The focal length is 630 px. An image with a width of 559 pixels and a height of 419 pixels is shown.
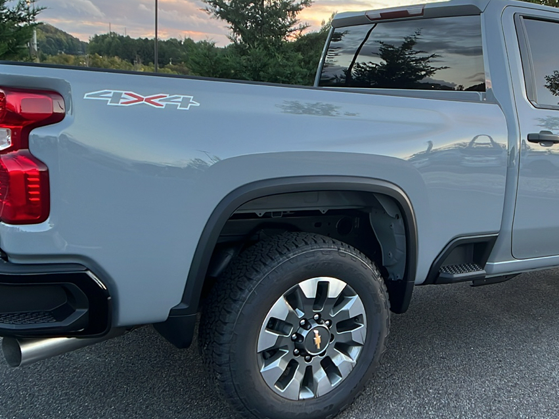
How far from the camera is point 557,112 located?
10.4 feet

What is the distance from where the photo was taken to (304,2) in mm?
23915

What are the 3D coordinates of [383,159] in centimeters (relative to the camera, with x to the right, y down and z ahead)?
(45, -22, 266)

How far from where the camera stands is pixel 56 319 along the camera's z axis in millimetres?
2276

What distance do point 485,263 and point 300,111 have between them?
4.50 feet

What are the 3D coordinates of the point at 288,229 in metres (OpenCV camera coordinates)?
(0.05, 0.10, 3.07)

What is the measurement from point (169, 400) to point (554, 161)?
225cm

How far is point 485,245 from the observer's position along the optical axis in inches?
124

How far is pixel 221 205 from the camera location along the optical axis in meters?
2.39

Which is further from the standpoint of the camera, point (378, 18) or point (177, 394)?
point (378, 18)

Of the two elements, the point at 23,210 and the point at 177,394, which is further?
the point at 177,394

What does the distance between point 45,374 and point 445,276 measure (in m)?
2.05

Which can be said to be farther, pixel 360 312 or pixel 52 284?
pixel 360 312

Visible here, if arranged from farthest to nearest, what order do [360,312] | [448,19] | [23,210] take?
1. [448,19]
2. [360,312]
3. [23,210]

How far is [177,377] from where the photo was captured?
10.6 feet

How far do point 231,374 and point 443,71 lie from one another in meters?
2.03

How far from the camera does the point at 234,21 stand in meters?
24.3

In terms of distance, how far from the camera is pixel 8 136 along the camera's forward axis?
2216mm

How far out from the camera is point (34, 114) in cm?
216

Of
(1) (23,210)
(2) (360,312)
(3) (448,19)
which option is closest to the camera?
(1) (23,210)

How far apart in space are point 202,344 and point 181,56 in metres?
26.5

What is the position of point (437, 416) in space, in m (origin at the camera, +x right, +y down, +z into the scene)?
(0.73, 0.95, 2.81)

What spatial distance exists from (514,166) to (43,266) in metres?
2.14
